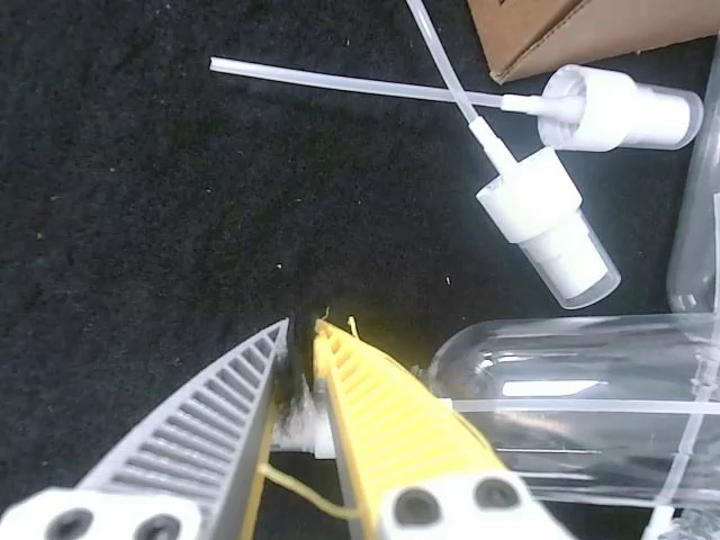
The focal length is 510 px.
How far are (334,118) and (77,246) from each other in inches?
3.20

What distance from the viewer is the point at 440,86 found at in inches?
6.24

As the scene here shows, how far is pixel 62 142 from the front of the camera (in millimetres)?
143

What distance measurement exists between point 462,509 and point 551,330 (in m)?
0.072

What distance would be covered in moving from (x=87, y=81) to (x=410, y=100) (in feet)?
0.310

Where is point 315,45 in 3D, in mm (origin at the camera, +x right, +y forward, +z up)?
(-10, 156, 67)

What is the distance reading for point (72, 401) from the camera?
5.28 inches

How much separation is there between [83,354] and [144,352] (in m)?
0.015

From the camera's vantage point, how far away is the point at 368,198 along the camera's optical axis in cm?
15.2

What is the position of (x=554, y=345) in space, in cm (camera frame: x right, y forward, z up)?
(5.3, 13.1, -2.1)

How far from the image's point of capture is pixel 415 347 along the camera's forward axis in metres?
0.148

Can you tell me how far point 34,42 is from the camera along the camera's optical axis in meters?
0.148

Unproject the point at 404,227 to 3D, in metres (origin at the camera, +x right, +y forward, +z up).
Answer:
(0.017, 0.153, 0.011)

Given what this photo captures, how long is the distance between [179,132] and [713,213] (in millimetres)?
159

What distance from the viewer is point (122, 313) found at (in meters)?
0.139

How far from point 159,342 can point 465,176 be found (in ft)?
0.332

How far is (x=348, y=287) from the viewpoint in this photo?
0.148 meters

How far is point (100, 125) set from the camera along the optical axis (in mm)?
145
